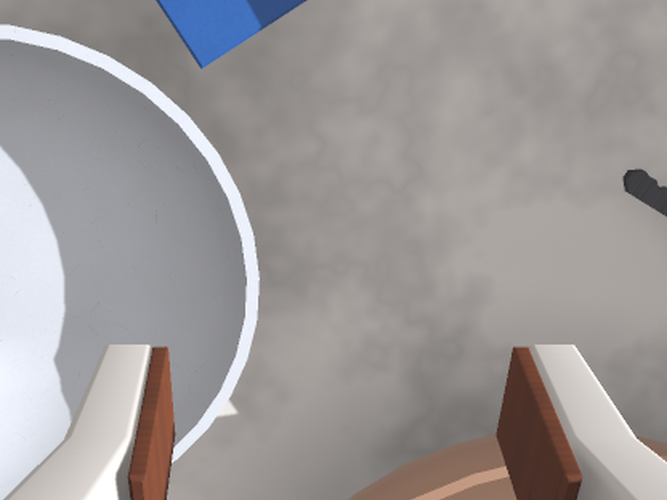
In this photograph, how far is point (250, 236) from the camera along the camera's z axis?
18.9 centimetres

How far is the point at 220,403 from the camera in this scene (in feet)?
0.662

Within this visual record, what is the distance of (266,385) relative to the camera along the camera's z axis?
23.9 centimetres

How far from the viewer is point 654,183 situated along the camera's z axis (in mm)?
233

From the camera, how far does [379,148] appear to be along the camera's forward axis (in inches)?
8.69

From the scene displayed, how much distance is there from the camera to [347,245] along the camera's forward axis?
0.229 metres

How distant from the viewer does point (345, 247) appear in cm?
22.9

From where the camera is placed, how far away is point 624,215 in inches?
9.36
